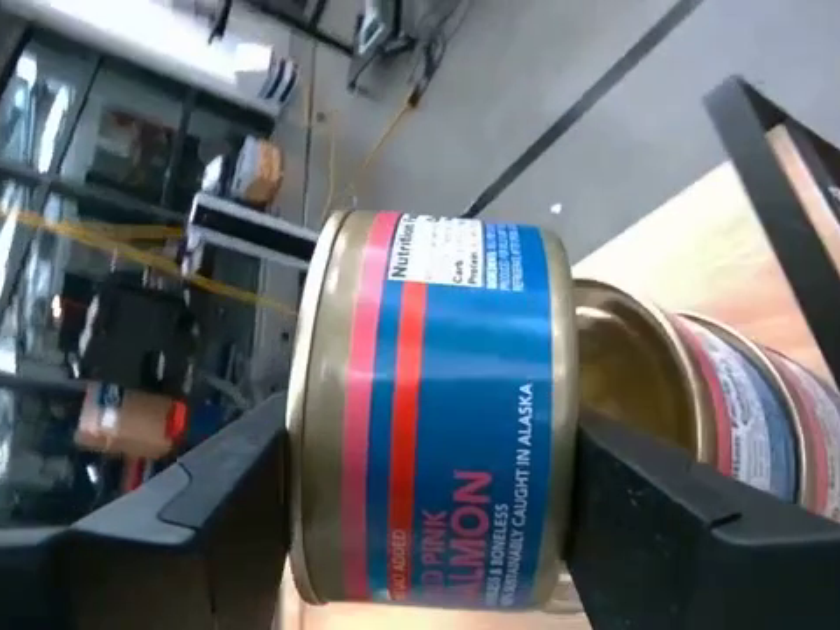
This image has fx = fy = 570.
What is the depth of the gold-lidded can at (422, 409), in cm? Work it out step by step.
Physical size ≈ 4.3 cm
Edges: (289, 404), (574, 416)
Size in the image = sqrt((574 - 289)^2 + (416 - 404)^2) = 285 px
Distance = focal length * physical size / size in the image = 570 * 4.3 / 285 = 8.6 cm
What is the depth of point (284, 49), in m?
4.70
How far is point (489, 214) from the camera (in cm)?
207.9
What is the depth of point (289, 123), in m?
4.57
